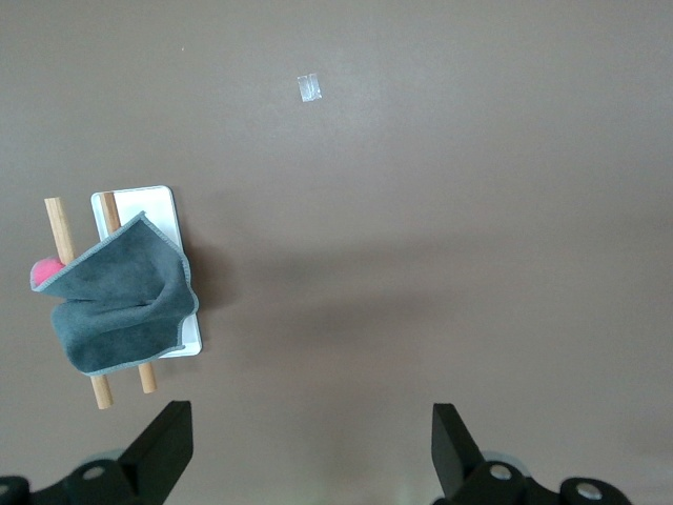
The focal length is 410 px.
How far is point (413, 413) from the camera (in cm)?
59.4
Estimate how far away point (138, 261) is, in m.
0.446
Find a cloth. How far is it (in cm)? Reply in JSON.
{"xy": [129, 297], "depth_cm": 43.0}
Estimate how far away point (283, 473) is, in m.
0.619
